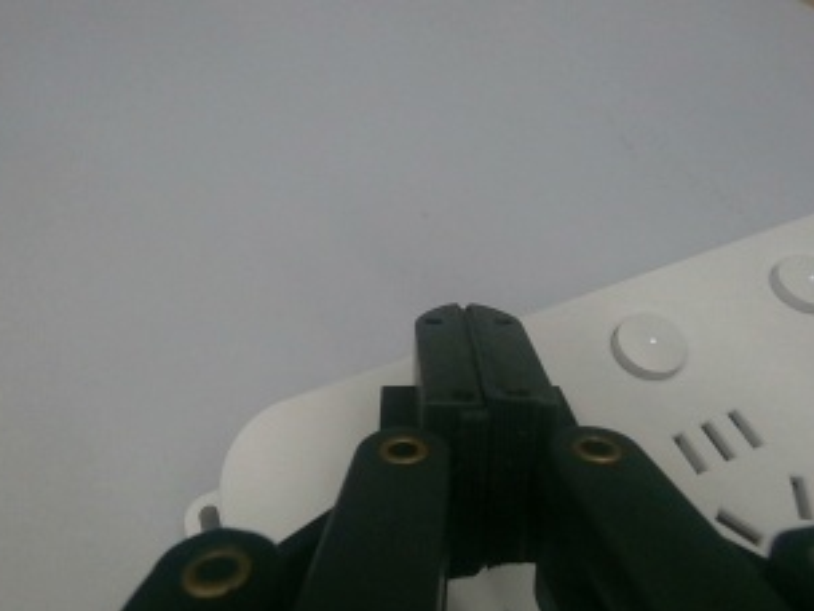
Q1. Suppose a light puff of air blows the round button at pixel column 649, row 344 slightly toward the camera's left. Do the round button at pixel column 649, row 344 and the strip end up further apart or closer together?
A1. further apart

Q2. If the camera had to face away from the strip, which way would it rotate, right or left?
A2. left

